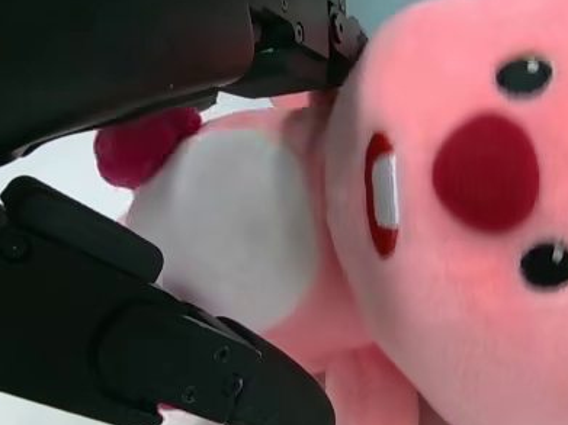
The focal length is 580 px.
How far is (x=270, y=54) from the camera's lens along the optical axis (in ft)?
0.385

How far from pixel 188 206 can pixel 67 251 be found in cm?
3.5

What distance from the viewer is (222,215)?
0.390ft

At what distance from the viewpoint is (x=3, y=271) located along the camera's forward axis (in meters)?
0.080

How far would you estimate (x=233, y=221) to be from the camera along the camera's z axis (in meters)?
0.119

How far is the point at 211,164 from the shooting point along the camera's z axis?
0.394ft

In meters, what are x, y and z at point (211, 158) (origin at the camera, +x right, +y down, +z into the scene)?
(-0.015, -0.011, 0.120)

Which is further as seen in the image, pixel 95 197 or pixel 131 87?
pixel 95 197

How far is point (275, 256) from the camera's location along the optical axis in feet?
0.394

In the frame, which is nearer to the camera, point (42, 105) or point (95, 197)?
point (42, 105)

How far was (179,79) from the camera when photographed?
80 mm

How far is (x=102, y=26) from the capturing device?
0.228 ft

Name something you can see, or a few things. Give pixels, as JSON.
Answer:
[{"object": "doll", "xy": [517, 209]}]

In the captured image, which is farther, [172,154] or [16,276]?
[172,154]

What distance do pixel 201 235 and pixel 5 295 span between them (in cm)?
4.5

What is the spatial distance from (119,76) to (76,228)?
0.029 m

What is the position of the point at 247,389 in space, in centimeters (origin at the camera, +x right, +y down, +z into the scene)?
(-0.7, 3.2, 10.4)
